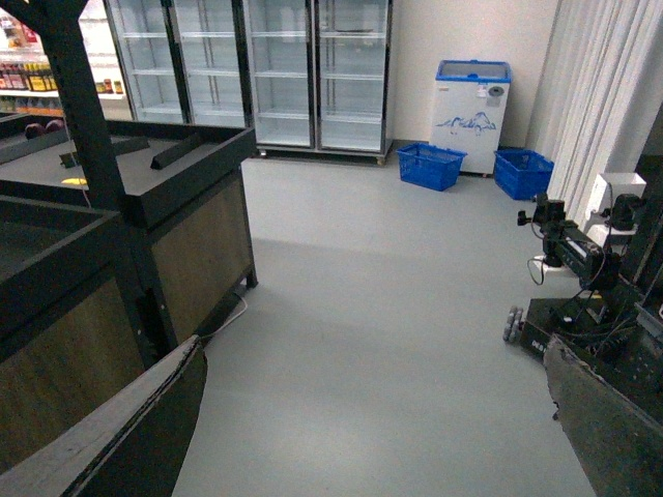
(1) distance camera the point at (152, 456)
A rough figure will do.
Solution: Approximately 8 centimeters
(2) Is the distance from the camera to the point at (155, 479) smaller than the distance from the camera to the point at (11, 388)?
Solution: Yes
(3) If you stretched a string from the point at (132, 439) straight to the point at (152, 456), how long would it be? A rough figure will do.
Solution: Approximately 1 centimeter
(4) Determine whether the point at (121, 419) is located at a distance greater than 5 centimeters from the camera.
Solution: Yes
